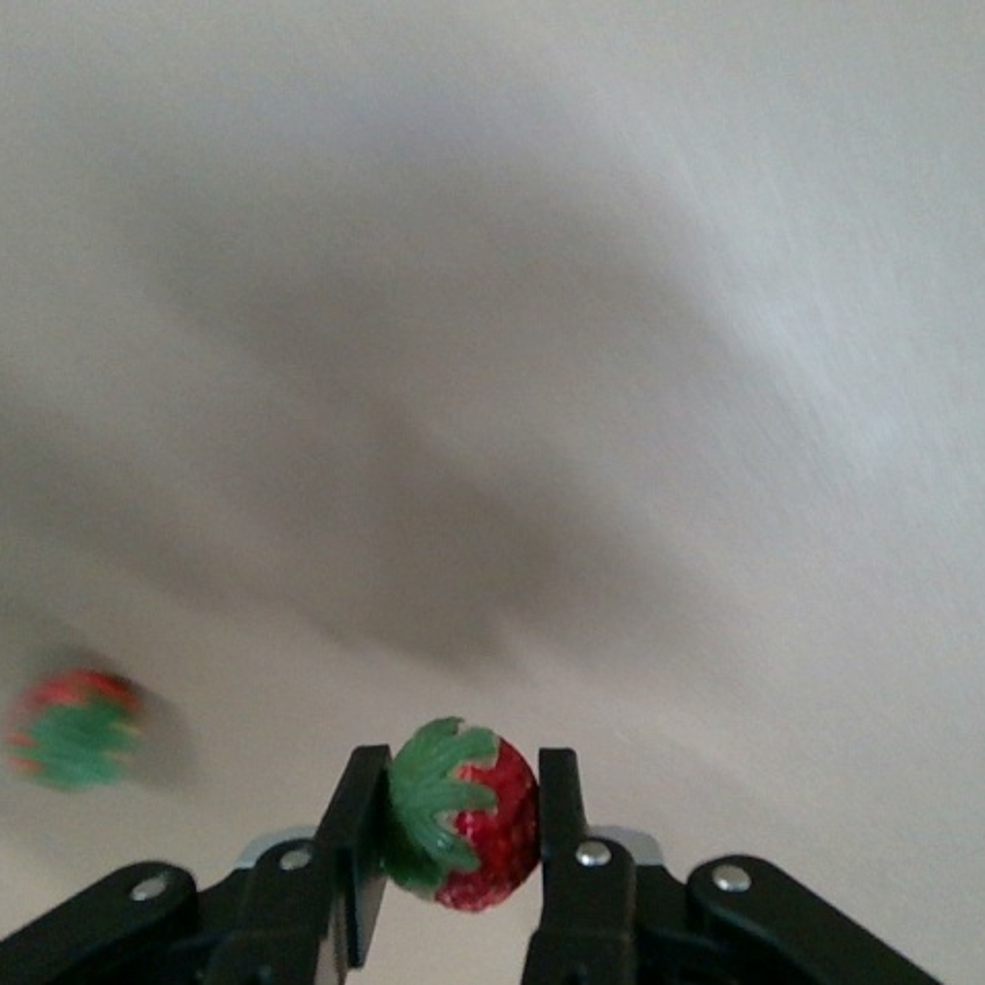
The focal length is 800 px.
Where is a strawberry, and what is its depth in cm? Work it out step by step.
Position in the image: (463, 793)
Edges: (458, 908), (468, 727)
Size in the image = √((468 − 458)² + (908 − 727)²) = 181 px
Actual size ≈ 3.0 cm
Distance from the camera = focal length × actual size ÷ size in the image = 800 × 3.0 ÷ 181 = 13.3 cm
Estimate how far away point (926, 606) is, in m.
0.191
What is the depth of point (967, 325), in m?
0.170
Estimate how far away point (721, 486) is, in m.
0.189
